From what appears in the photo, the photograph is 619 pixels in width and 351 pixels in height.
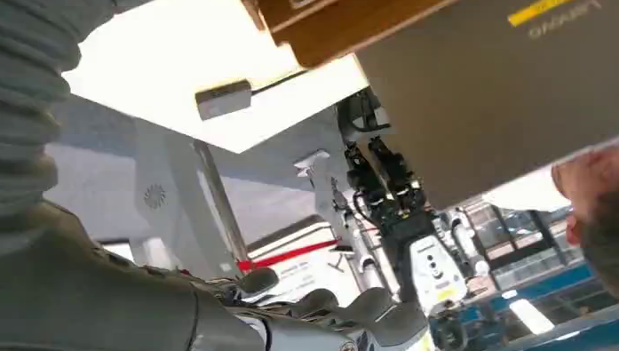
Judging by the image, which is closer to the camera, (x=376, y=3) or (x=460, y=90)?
(x=376, y=3)

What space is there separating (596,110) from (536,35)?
9.0cm

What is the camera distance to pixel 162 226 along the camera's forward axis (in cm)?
150.4

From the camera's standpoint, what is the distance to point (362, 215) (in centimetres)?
226.8

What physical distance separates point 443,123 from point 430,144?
0.077ft

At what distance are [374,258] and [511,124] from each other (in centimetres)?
196.0

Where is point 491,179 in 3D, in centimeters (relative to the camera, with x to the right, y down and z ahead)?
(14.9, 0.3, 31.0)

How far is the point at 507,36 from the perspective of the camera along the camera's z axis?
35.0 centimetres

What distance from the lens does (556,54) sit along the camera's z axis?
0.33 meters

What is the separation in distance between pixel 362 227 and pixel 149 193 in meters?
1.22

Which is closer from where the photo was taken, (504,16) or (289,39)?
(289,39)

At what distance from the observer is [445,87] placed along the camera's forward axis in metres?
0.35

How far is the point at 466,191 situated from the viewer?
0.32 metres

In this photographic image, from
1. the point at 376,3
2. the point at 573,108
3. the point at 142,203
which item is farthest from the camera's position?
the point at 142,203

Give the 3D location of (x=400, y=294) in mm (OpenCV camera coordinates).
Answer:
(518, 675, 2181)

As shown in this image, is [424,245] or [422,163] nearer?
[422,163]

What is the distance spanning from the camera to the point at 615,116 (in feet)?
0.95

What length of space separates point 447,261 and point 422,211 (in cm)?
31.9

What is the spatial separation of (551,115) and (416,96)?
11.5cm

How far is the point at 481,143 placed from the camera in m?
0.32

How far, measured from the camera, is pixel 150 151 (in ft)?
5.04

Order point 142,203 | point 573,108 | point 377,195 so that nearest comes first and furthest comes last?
1. point 573,108
2. point 142,203
3. point 377,195

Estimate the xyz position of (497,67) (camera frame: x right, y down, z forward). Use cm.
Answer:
(17.1, -9.9, 34.2)
